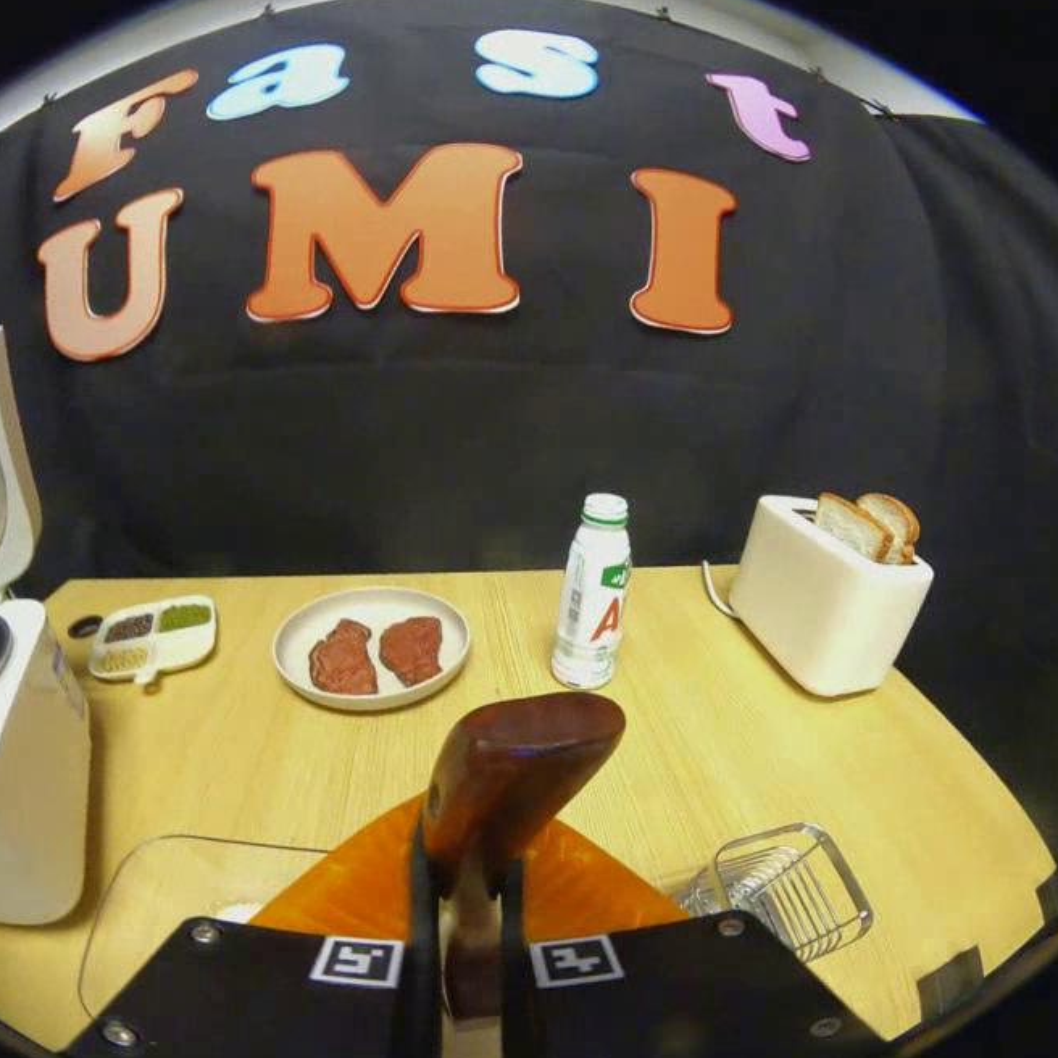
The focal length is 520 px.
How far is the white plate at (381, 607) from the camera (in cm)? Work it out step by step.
Physical span ≈ 20.5 cm
Edges: (273, 649), (468, 649)
Span in the image = 468 − 273 = 195 px
Depth = focal length × physical span ÷ span in the image = 520 × 20.5 ÷ 195 = 54.7 cm
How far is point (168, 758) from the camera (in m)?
0.376
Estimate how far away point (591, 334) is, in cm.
59.5
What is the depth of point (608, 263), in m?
0.541
